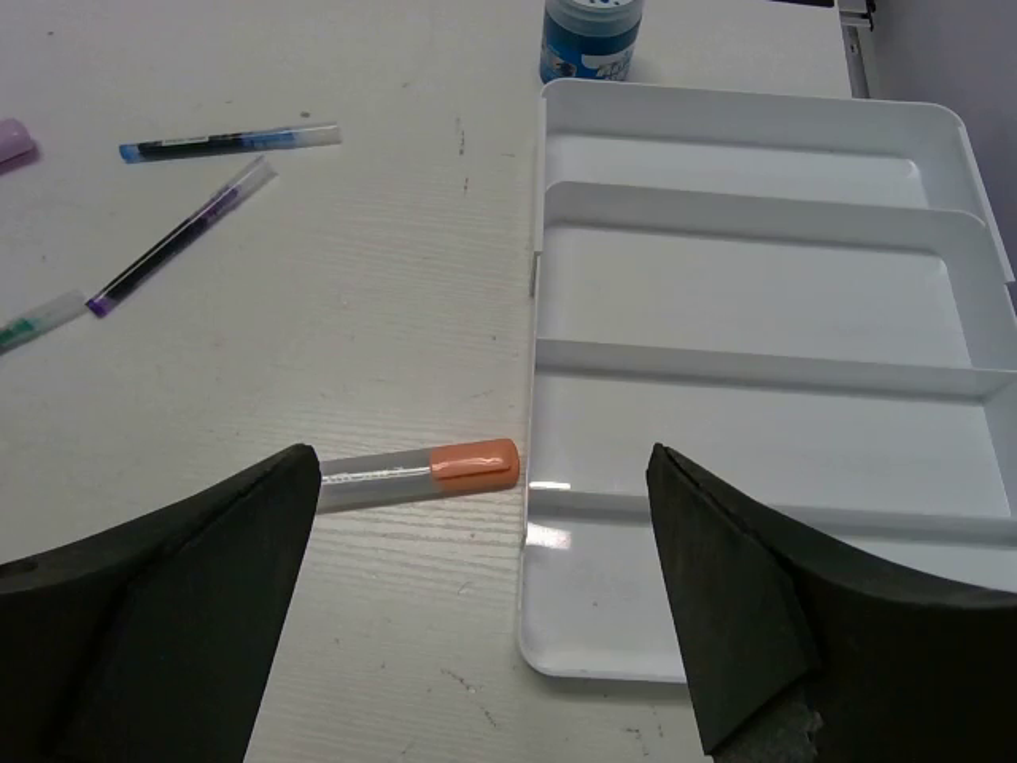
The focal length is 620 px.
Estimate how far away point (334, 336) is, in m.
0.361
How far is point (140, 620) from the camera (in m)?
0.078
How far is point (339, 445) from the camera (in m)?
0.335
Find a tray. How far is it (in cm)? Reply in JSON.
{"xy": [820, 348], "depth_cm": 36.5}
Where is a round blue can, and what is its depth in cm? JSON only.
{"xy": [591, 35], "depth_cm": 39.6}
